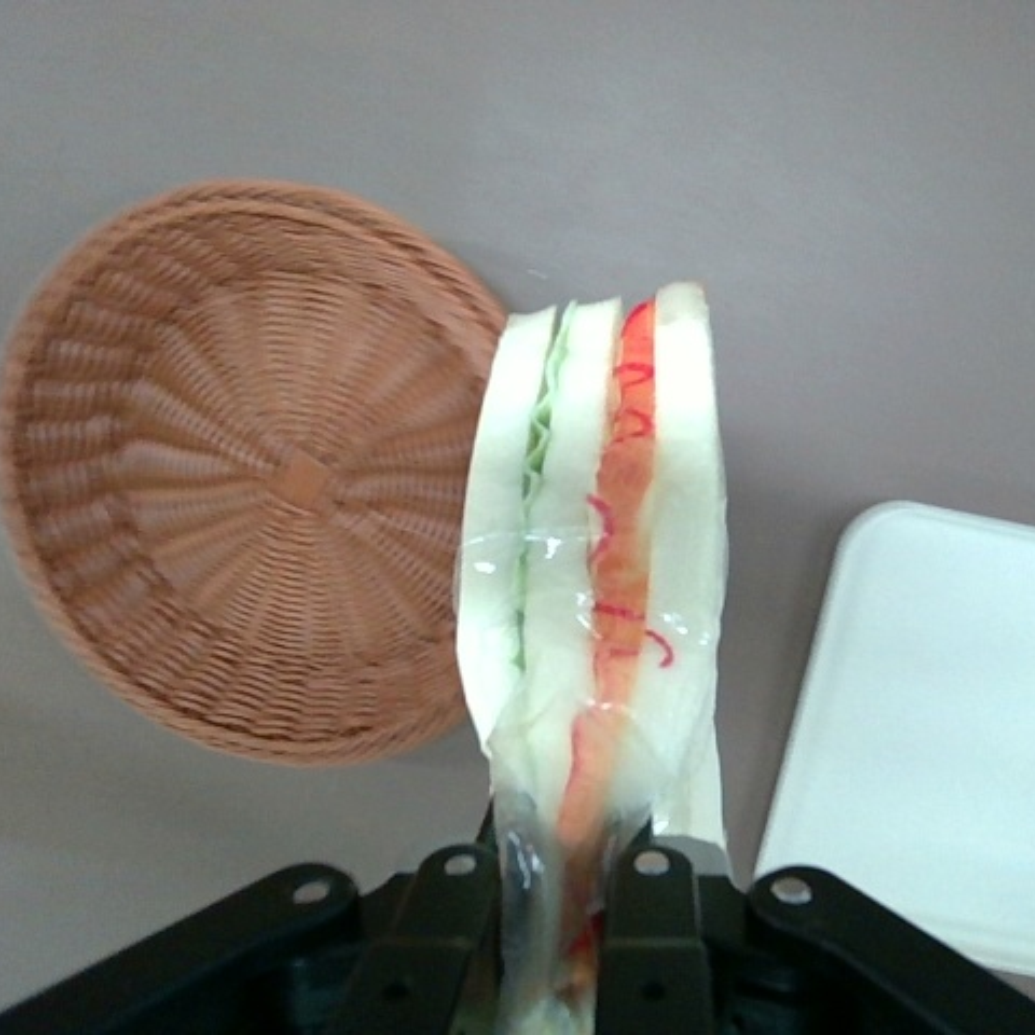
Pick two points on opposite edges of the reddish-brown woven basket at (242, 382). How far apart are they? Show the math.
True span: about 28.5 cm
Opposite edges: (212, 744), (268, 184)
Apparent span = sqrt((268 - 212)^2 + (744 - 184)^2) = 563 px
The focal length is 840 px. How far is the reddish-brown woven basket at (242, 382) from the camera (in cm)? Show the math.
Distance from the camera = focal length * true span / apparent span = 840 * 28.5 / 563 = 42.5 cm
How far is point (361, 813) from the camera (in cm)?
51.0
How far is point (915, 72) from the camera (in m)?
0.407
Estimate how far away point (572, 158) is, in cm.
42.3
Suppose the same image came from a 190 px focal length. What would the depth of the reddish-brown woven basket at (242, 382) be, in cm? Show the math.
Distance from the camera = focal length * true span / apparent span = 190 * 28.5 / 563 = 9.6 cm
